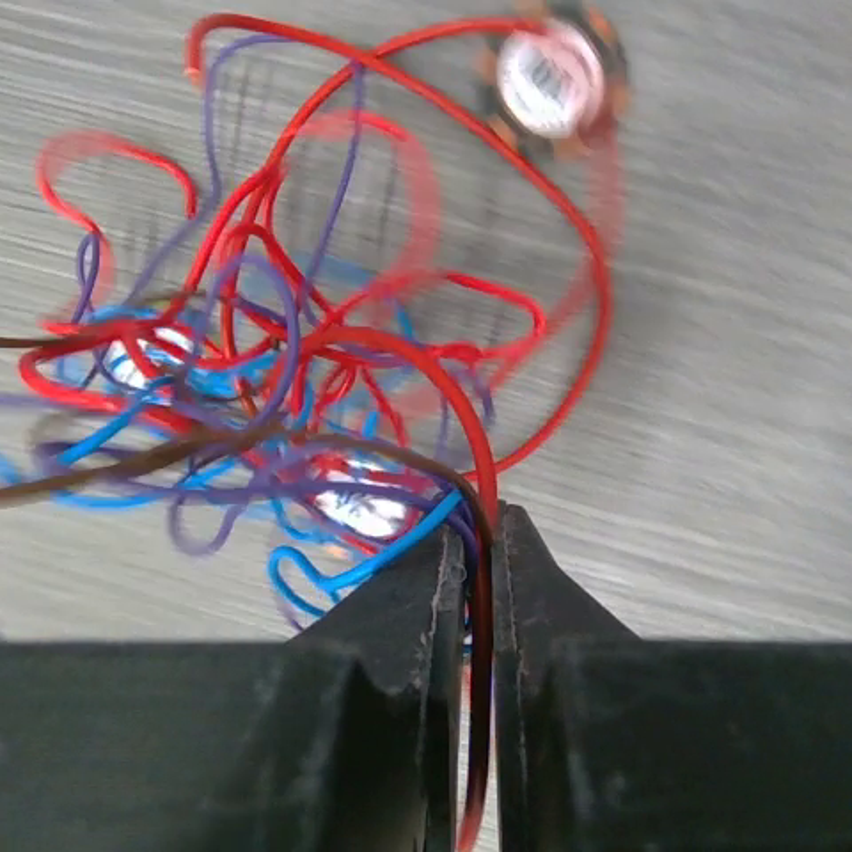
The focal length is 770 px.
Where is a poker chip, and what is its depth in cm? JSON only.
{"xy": [554, 75], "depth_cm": 20.7}
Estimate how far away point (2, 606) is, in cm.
26.8
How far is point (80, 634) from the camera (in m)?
0.27
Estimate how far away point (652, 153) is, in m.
0.21
